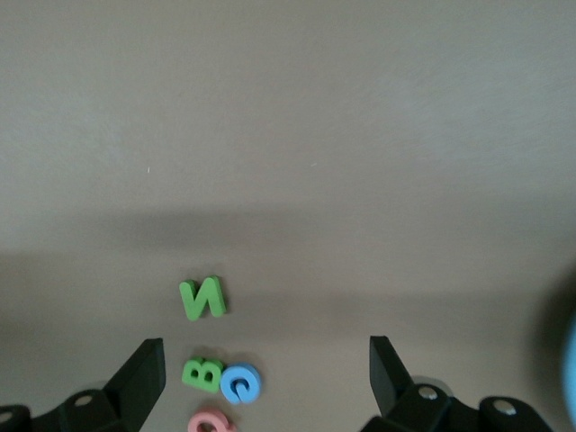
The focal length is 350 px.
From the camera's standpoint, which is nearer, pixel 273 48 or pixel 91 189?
pixel 273 48

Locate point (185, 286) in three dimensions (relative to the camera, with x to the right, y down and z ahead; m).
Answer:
(-0.081, 0.054, 0.270)

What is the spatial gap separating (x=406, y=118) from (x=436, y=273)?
0.11m

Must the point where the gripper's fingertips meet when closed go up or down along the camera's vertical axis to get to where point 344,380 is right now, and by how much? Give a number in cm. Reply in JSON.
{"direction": "down", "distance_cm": 6.9}

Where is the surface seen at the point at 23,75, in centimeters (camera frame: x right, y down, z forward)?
(-20.8, -11.1, 26.9)

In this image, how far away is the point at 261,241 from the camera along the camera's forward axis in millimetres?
266

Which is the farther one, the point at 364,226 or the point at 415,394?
the point at 364,226

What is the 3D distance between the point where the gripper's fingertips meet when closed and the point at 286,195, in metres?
0.12

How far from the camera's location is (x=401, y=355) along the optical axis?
0.27m

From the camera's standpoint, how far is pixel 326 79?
0.24 m

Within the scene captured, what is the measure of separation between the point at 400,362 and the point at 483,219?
0.16 metres

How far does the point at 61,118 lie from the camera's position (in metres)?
0.27

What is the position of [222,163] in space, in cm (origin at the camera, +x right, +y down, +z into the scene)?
(-5.1, -4.1, 26.1)

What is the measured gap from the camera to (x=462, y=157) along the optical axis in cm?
24.1

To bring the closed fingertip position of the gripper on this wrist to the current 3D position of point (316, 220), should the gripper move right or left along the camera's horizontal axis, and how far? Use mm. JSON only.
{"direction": "right", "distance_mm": 30}

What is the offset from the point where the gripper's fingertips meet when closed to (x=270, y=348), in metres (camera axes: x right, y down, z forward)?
(-0.005, 0.045, 0.113)

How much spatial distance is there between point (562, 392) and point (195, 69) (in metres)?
0.36

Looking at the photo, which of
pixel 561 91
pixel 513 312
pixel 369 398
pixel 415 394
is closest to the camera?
pixel 415 394

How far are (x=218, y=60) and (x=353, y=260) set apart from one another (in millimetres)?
177

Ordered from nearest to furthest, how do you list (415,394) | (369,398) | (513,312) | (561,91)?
(415,394) < (561,91) < (513,312) < (369,398)

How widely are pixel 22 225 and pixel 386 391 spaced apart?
311mm

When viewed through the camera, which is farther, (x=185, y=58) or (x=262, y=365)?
(x=262, y=365)

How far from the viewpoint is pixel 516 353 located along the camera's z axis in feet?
0.83

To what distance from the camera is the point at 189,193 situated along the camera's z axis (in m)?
0.27

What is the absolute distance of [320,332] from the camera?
270mm

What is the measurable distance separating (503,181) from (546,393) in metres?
0.16

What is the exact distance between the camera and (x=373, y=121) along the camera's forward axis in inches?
9.64
